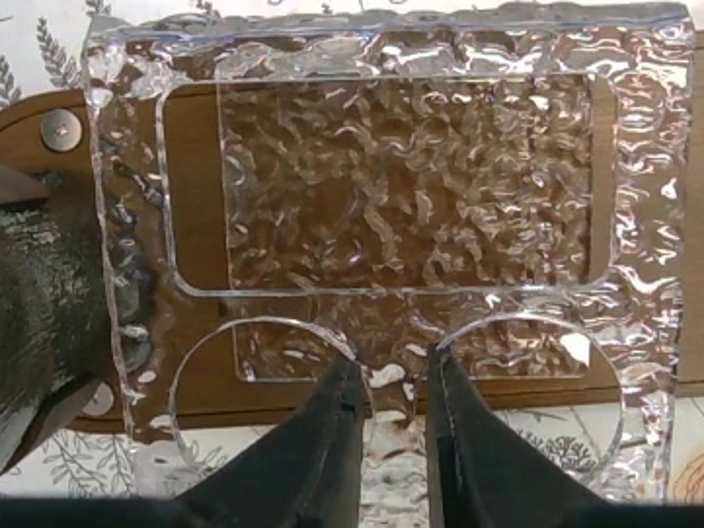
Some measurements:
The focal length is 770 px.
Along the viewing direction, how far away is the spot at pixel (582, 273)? 5.1 inches
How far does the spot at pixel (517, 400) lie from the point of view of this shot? 5.4 inches
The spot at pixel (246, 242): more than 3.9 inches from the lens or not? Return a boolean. True
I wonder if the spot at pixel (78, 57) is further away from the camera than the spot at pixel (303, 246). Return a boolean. True
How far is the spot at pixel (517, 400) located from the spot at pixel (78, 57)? 7.0 inches
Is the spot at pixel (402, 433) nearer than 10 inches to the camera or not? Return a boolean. True
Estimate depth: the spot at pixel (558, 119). 4.9 inches
